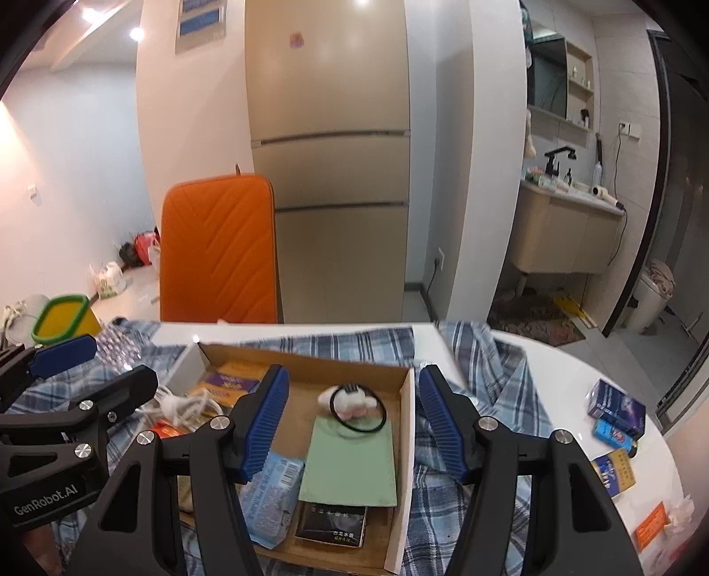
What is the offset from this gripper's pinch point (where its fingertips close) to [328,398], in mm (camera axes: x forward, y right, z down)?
(102, -24, 52)

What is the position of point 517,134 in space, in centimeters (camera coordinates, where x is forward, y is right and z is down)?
(76.6, 62.6, -63.0)

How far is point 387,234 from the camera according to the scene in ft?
3.104

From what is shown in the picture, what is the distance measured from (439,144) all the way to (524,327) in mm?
1125

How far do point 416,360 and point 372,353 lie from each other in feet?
0.177

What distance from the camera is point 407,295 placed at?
1.685 m

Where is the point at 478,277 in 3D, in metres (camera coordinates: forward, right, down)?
(1.145, 0.565, -0.096)

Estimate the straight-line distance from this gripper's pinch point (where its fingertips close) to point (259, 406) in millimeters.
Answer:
56

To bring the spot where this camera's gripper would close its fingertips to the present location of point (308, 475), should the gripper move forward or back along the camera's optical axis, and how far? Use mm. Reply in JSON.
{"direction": "forward", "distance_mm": 43}

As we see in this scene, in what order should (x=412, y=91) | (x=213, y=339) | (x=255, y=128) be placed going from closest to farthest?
(x=213, y=339), (x=255, y=128), (x=412, y=91)

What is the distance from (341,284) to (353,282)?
4.6cm

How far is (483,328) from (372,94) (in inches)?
29.88

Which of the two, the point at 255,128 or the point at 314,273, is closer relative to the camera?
the point at 255,128

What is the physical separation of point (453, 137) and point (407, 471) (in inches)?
47.15

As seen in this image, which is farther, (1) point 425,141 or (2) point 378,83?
(1) point 425,141

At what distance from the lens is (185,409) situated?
0.596ft

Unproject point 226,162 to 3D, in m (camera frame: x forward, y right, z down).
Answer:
(1.205, -0.680, -0.724)

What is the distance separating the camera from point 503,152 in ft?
2.678

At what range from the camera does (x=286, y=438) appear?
225 mm

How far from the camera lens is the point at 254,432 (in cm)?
7.4

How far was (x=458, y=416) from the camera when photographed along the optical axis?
0.265 ft

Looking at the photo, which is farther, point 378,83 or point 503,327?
point 503,327

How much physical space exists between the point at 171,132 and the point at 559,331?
257.8 centimetres

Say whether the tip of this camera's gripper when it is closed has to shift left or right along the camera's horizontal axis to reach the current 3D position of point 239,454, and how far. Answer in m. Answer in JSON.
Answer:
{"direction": "left", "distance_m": 0.035}

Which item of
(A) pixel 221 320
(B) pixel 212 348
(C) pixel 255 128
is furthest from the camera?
(C) pixel 255 128

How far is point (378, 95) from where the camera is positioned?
665 millimetres

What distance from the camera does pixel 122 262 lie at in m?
2.106
